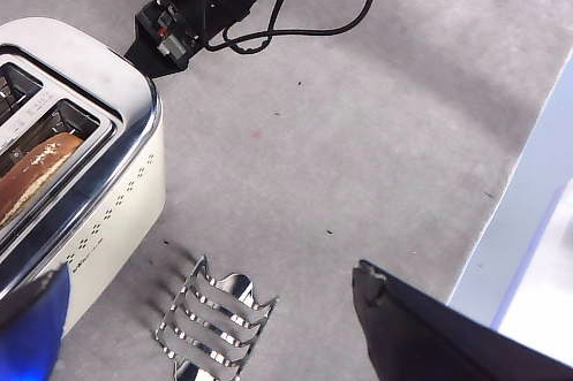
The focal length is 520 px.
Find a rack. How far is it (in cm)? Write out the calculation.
Position in the image: (215, 320)
Edges: (169, 306), (251, 354)
Span in the image = sqrt((251 - 169)^2 + (354 - 306)^2) = 95 px
Real span ≈ 8.6 cm
Distance = focal length * real span / span in the image = 520 * 8.6 / 95 = 47.1 cm
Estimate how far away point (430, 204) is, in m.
0.552
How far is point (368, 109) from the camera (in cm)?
60.5
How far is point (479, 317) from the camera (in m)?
0.507
